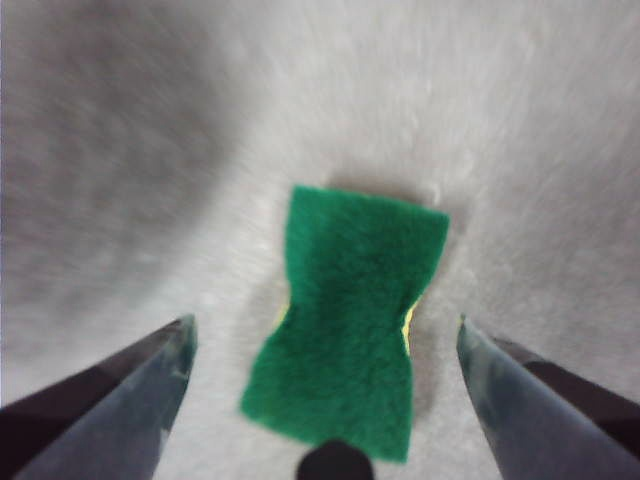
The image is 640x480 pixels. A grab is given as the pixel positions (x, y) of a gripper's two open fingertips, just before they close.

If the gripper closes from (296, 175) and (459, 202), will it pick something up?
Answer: No

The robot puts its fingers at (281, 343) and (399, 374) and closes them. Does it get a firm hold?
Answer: No

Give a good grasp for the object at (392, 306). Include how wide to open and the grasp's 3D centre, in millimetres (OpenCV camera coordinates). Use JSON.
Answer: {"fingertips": [[266, 297], [435, 335]], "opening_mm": 77, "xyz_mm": [9, 35, 202]}

